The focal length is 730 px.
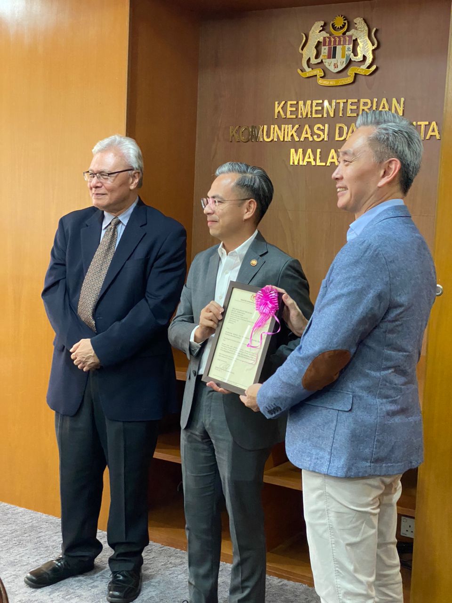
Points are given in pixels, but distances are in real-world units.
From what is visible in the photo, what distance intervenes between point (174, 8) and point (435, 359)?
7.41 ft

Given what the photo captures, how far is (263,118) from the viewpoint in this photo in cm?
385

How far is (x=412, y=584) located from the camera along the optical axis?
282 centimetres

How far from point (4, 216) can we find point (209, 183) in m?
1.10

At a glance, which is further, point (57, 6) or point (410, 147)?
point (57, 6)

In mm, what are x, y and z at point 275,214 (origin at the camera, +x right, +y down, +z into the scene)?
(257, -457, 3838)

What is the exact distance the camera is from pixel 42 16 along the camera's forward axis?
3.68 metres

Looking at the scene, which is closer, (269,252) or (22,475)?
(269,252)

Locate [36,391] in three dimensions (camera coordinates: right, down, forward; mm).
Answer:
(-977, 463, 3785)

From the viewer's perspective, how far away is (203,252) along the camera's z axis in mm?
2828

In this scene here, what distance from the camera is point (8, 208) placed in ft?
12.6

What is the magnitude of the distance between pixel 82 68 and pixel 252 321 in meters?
1.89

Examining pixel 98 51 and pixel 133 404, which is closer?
pixel 133 404

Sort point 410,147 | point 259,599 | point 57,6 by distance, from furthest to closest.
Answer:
1. point 57,6
2. point 259,599
3. point 410,147

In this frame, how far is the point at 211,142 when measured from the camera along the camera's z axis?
3982 mm

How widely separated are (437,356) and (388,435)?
91cm

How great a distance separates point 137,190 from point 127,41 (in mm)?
690

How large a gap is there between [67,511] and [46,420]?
0.73 m

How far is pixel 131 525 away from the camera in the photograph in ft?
10.00

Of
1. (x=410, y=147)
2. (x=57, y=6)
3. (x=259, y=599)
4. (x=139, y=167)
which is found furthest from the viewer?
(x=57, y=6)

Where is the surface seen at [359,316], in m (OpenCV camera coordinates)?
(0.32, 0.04, 1.79)

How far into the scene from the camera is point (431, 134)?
3.39m

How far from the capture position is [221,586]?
309cm
